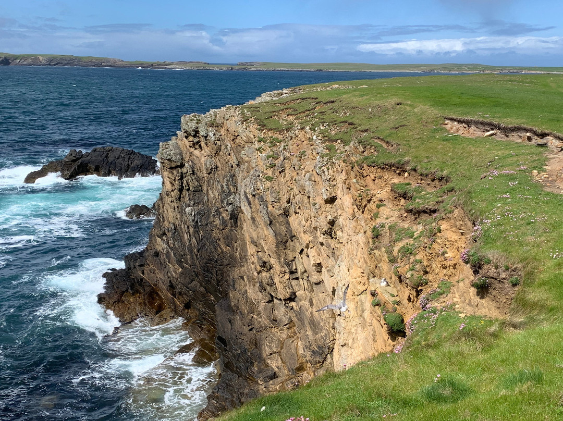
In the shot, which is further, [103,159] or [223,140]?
[103,159]

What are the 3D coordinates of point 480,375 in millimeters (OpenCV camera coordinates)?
(4111, 3410, 9258)

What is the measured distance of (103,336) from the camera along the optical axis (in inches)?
1156

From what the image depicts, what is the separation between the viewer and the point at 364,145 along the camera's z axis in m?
23.3

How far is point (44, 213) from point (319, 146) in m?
36.5

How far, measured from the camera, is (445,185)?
1828 cm

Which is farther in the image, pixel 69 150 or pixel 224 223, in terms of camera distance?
pixel 69 150

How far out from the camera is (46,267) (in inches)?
1452

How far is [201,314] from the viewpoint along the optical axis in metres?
31.4

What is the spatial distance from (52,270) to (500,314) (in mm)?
34704

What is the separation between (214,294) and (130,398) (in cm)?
886

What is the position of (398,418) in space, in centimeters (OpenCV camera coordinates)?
(224, 398, 857)

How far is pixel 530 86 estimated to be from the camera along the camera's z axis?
3731cm

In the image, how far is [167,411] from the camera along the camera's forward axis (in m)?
23.0

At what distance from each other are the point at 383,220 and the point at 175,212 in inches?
779

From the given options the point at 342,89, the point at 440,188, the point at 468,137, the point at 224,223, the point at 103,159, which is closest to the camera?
the point at 440,188

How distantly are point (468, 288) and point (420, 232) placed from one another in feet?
11.0

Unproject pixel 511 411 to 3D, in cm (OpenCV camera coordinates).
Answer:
(396, 347, 770)

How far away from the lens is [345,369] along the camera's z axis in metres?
14.1

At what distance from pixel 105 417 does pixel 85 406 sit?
1.54 m

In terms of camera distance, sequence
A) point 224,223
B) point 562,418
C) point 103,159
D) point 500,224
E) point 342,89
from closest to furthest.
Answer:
point 562,418
point 500,224
point 224,223
point 342,89
point 103,159

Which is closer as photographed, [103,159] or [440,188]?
[440,188]

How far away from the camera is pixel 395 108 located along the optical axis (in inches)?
1125
